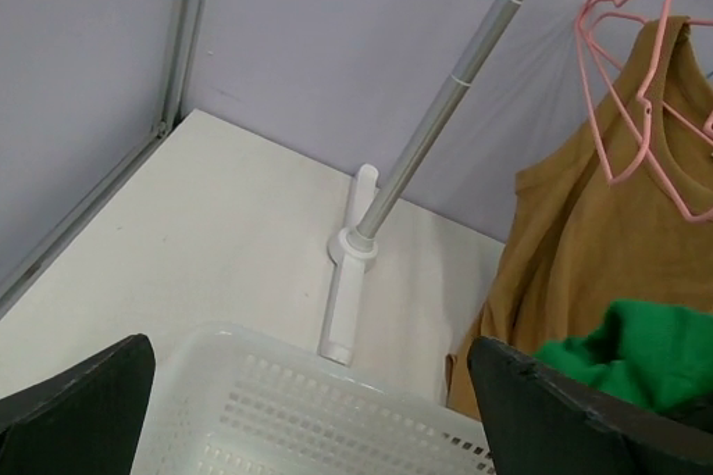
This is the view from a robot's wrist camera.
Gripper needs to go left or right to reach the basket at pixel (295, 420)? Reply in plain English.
To line up with the basket at pixel (295, 420), the gripper must shift left.

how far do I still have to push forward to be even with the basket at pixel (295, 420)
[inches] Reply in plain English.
For the fingertips to be even with the basket at pixel (295, 420), the arm must advance 4.7 in.

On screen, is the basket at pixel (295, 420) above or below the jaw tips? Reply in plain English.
In the image, the basket at pixel (295, 420) is below the jaw tips.

